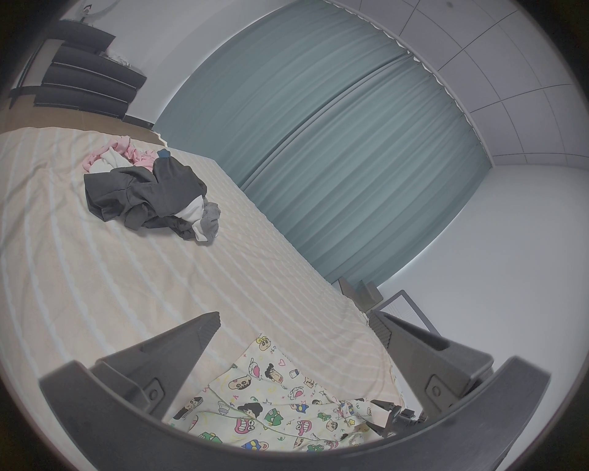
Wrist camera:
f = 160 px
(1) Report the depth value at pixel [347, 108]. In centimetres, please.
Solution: 117.2 cm
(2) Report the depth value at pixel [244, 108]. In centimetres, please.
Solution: 127.4 cm
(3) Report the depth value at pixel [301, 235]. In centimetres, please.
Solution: 152.1 cm
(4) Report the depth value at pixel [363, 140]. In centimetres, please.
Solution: 123.4 cm
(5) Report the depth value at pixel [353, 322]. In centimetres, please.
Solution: 88.0 cm
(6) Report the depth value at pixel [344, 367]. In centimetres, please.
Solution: 54.5 cm
